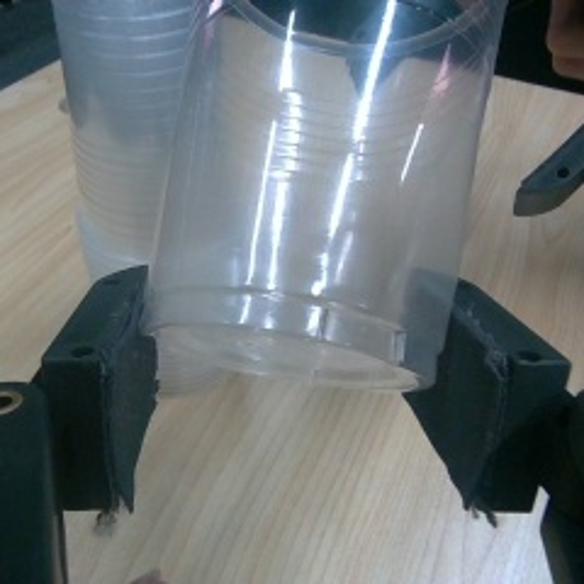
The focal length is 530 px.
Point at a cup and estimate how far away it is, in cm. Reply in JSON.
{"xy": [312, 237], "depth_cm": 7.5}
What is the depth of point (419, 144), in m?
0.077
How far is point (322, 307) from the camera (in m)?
0.074
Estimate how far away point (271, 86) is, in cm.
7.6
